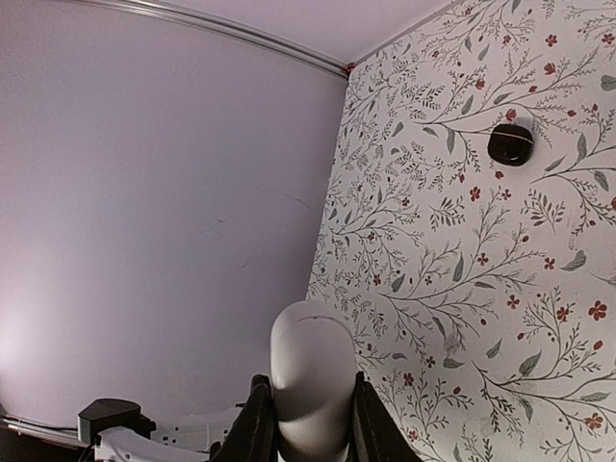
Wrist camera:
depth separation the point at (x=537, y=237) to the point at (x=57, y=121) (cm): 25.6
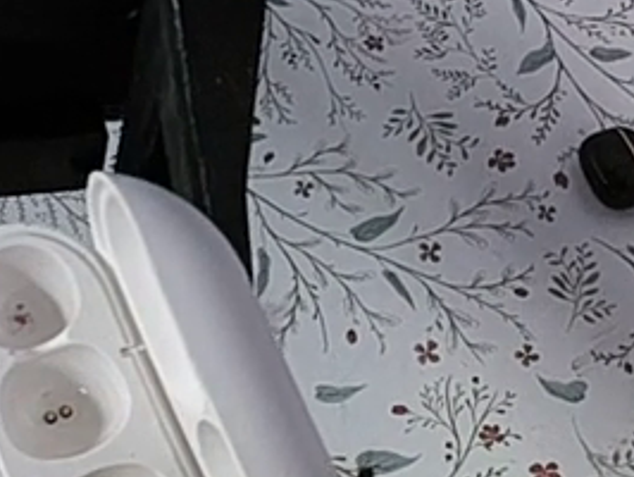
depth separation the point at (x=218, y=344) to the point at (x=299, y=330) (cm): 35.9
